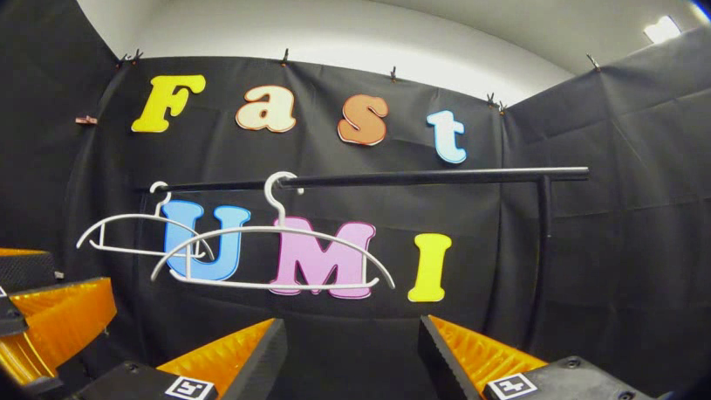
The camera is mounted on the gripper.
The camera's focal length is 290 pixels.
1. dist the point at (404, 256) to the point at (194, 222) (centimeters)?
73.4 centimeters.
2. Tell me the distance from the viewpoint to the point at (404, 256). [centimeters]
96.4 centimeters.
3. closest to cam between the point at (491, 98) and the point at (194, 222)?
The point at (194, 222).
4. Tell me the distance from the viewpoint to the point at (160, 233). [centimeters]
76.1 centimeters.
5. camera to the point at (246, 277) longer than camera to the point at (454, 245)? (yes/no)
No.
